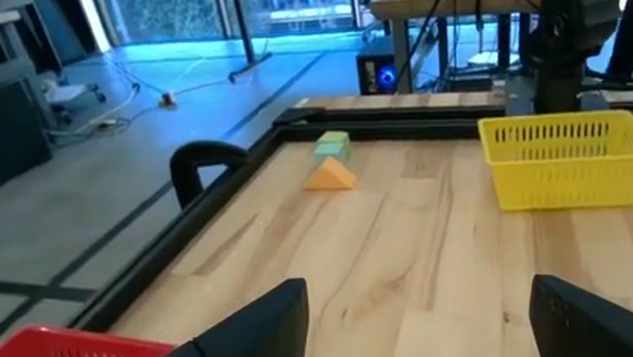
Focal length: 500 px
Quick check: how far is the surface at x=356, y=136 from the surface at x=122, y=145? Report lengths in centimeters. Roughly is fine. approximately 299 centimetres
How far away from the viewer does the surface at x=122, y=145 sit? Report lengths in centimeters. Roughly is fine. approximately 336 centimetres
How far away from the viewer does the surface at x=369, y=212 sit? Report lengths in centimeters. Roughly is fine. approximately 49 centimetres
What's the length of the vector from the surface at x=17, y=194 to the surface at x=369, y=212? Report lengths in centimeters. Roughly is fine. approximately 295 centimetres
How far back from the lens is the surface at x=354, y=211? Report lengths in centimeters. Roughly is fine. approximately 50 centimetres
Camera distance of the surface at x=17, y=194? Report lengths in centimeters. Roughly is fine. approximately 291 centimetres
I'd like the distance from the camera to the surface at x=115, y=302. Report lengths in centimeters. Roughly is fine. approximately 41 centimetres
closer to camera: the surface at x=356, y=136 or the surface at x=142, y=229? the surface at x=356, y=136
